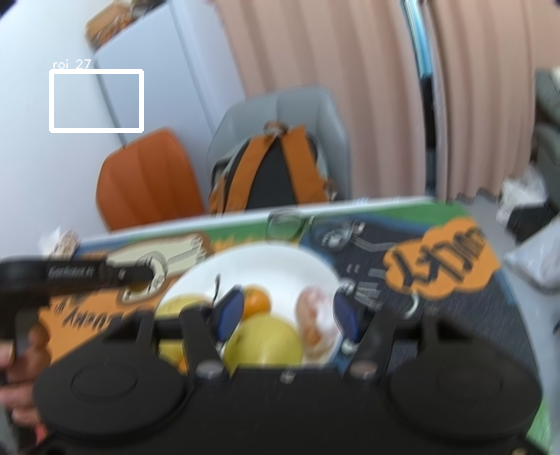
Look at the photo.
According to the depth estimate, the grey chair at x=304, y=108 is 696 millimeters from the camera.
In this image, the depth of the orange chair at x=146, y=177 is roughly 1009 millimeters.
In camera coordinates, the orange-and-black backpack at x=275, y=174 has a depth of 658 millimeters.
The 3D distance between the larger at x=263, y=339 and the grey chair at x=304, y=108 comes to 678 millimeters.
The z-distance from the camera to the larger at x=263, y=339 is 176 millimeters.
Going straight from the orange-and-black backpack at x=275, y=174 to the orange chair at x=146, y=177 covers 689 millimeters.
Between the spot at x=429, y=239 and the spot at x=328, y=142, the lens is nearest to the spot at x=429, y=239.
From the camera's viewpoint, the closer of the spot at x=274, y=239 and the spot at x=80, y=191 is the spot at x=274, y=239.
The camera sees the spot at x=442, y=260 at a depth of 269 millimeters.
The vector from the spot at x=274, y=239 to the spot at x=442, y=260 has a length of 235 millimeters.
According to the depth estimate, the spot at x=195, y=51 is 800 millimeters from the camera.
